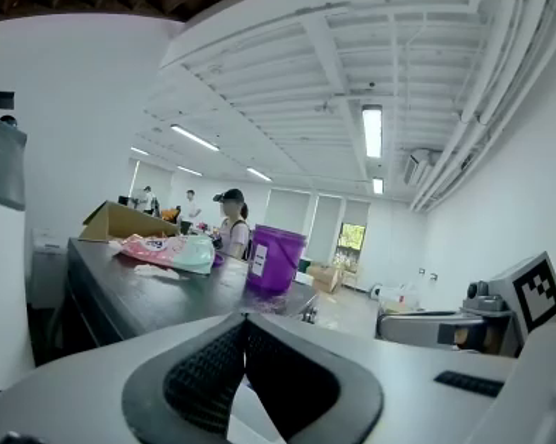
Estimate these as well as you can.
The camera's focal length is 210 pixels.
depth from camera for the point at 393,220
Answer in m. approx. 4.782 m
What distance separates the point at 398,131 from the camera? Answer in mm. approx. 2546 mm
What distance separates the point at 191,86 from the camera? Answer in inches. approx. 89.2 in
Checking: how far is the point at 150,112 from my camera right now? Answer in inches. approx. 117.5 in
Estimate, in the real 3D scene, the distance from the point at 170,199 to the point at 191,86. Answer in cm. approx. 273.4 cm
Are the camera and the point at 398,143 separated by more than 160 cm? yep
